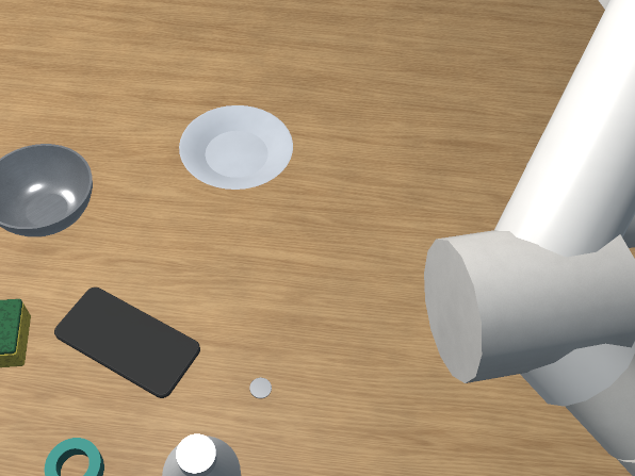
Q: Depth of the phone at pixel (128, 342) from the viewer? (Unit: cm) Leave out the unit.
A: 73.3
Q: What distance is there between the phone at pixel (128, 342) and the coin at pixel (260, 388)? (Unit: cm) Leave out the unit.
A: 15.5
Q: The coin at pixel (260, 388) or the surface at (556, 19): which one is farther away from the camera?
A: surface at (556, 19)
Q: What is the depth value of the surface at (469, 23)? (Unit: cm) Leave out the unit.
A: 110.3
Q: I'd like to know which is nearer the camera: the surface at (584, 351) or the surface at (53, 66).
A: surface at (584, 351)
